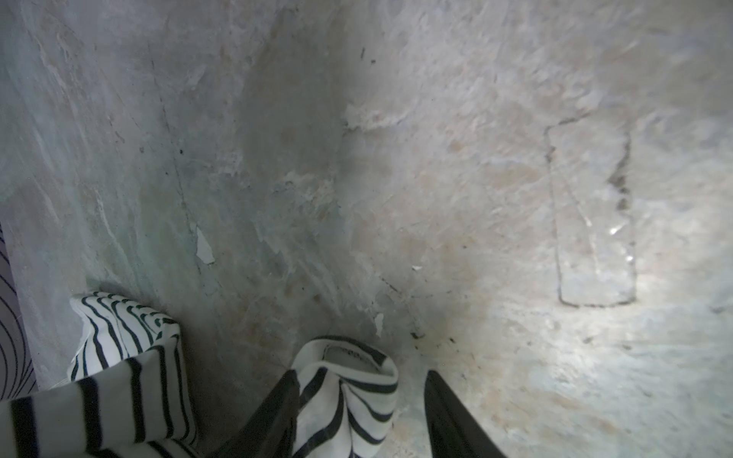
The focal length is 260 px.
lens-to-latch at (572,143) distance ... Can't see any latch
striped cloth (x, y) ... (345,397)
